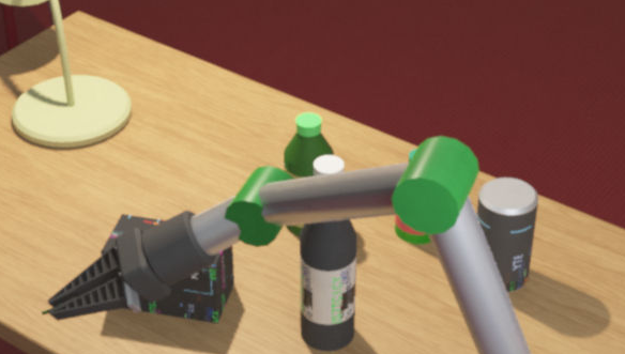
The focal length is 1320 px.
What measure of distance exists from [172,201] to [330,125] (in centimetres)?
26.0

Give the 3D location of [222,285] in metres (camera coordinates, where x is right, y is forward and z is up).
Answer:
(-0.101, 1.470, -0.120)

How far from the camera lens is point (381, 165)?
1716 millimetres

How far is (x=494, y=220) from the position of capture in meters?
1.454

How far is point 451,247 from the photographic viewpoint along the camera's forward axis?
3.581 feet

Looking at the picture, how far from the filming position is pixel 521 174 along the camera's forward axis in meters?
2.872

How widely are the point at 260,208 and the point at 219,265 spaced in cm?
19.4

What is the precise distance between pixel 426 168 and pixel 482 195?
419 mm

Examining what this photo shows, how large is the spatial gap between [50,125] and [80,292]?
45.3cm

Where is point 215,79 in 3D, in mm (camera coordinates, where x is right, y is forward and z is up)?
(-138, 1882, 138)

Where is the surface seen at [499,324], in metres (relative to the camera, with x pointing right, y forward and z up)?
(0.159, 1.127, -0.126)

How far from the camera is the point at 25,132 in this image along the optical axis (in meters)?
1.753

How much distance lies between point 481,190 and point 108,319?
0.441m

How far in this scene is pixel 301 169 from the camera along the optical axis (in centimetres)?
153.7

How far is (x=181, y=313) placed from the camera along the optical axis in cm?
147.9

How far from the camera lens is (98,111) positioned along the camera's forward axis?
5.854ft

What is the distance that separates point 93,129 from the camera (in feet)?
5.741
